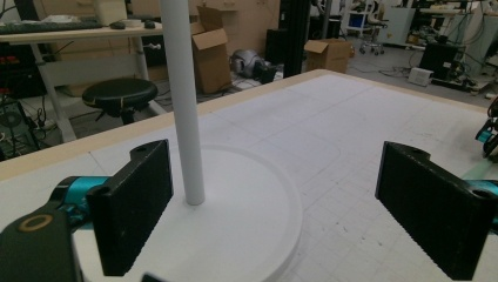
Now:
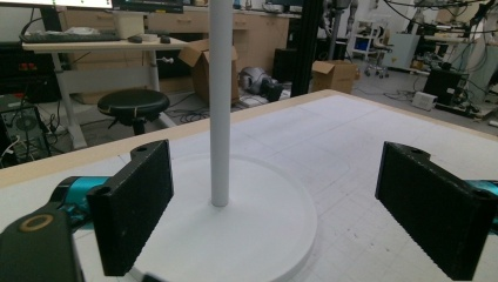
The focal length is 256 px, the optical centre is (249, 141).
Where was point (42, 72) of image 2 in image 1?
[24, 65]
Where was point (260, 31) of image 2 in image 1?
[250, 11]
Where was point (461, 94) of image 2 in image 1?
[457, 68]
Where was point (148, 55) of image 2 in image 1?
[134, 42]
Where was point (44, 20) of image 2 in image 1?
[18, 9]
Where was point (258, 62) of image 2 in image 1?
[250, 44]
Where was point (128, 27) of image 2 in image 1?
[110, 13]
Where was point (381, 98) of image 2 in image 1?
[376, 75]
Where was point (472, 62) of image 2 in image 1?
[469, 34]
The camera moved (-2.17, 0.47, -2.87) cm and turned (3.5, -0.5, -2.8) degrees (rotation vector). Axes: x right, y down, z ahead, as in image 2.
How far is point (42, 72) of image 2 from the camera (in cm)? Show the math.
In image 1: (24, 65)
Lens distortion: small
Without the rotation = (24, 65) rotated by (-3.5, 0.5, 2.8) degrees = (35, 72)
Parallax in x = 35 - 42 = -7 px, too small to triangulate
Depth by eye ≈ 207.2 cm
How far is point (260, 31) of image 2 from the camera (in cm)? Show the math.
In image 1: (250, 11)
Lens distortion: small
Without the rotation = (250, 11) rotated by (-3.5, 0.5, 2.8) degrees = (258, 30)
Parallax in x = 258 - 260 = -2 px, too small to triangulate
Depth by eye ≈ 336.9 cm
